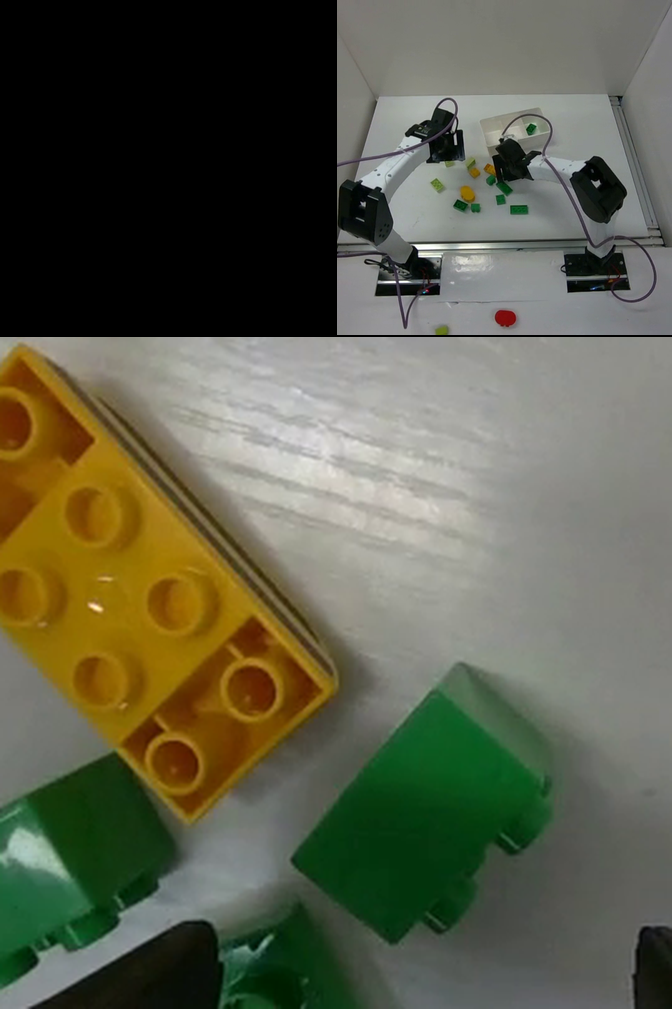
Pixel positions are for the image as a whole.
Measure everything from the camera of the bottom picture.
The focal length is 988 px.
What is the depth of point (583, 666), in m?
0.154
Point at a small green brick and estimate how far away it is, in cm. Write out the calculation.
Position in the image: (420, 804)
Edge pixels: (374, 757), (486, 857)
Span in pixels = sqrt((486 - 374)**2 + (857 - 757)**2) = 150 px
Real span ~ 2.0 cm
Depth = focal length * real span / span in pixels = 988 * 2.0 / 150 = 13.2 cm
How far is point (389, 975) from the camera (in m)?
0.171
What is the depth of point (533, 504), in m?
0.148
